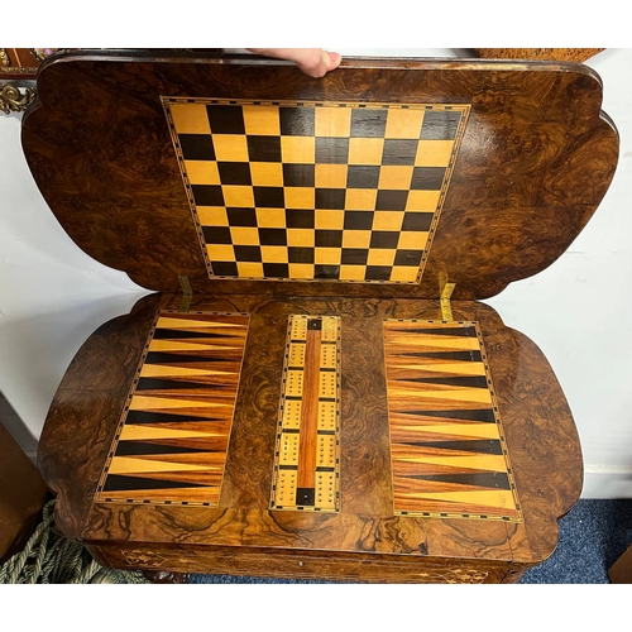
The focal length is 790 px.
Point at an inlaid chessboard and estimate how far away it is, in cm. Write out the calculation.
Pixel: (315, 186)
Edge pixels: (183, 181), (446, 191)
Apparent size = √((446 − 183)² + (191 − 181)²) = 263 px
Physical size ≈ 32.4 cm
Distance = focal length × physical size ÷ apparent size = 790 × 32.4 ÷ 263 = 97.3 cm
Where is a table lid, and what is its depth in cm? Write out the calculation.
Pixel: (321, 167)
Edge pixels: (28, 162), (609, 177)
Apparent size = √((609 − 28)² + (177 − 162)²) = 581 px
Physical size ≈ 70.3 cm
Distance = focal length × physical size ÷ apparent size = 790 × 70.3 ÷ 581 = 95.6 cm
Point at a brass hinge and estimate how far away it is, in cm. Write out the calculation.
Pixel: (445, 296)
Edge pixels: (443, 272), (448, 320)
Apparent size = √((448 − 443)² + (320 − 272)²) = 48 px
Physical size ≈ 6.7 cm
Distance = focal length × physical size ÷ apparent size = 790 × 6.7 ÷ 48 = 110.3 cm
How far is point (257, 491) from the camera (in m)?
0.933
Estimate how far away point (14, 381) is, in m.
1.335
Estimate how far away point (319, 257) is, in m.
1.052
